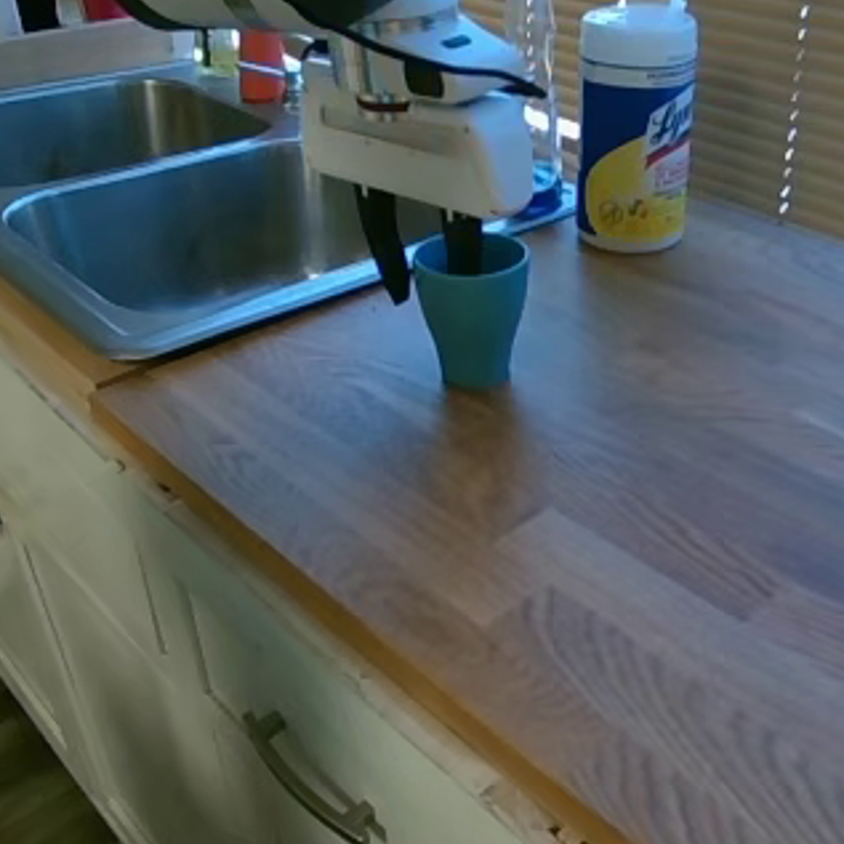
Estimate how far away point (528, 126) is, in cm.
67.1
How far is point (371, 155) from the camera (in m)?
0.73
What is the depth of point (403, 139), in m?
0.71
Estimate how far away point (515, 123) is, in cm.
66.2
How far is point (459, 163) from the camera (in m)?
0.68
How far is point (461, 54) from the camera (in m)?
0.65
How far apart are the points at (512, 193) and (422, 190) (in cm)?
7.6
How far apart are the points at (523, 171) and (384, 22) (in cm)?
12.2
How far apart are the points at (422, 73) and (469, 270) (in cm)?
14.5
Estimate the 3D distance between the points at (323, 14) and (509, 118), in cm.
13.7
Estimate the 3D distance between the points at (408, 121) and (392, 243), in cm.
11.9
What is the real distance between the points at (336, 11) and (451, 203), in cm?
16.1
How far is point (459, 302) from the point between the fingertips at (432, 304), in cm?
4.7
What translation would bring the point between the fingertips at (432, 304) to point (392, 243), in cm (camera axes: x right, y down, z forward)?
-3.0, -4.6, -0.2
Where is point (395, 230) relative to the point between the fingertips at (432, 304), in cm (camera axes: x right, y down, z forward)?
-2.7, -5.5, -0.4
